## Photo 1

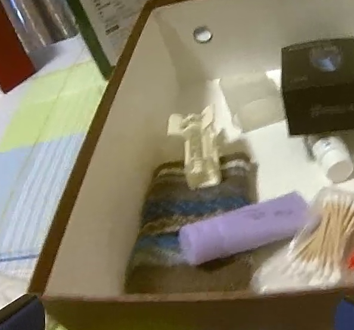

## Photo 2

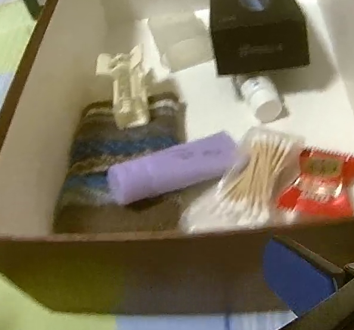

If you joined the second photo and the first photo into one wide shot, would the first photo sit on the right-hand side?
No.
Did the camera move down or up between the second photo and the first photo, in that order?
Up.
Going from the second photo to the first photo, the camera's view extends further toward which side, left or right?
Left.
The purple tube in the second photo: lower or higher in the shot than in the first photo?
Higher.
